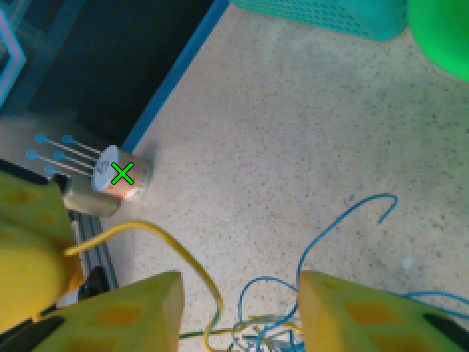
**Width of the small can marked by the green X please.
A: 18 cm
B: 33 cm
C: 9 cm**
C

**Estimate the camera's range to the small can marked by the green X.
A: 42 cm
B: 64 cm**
A

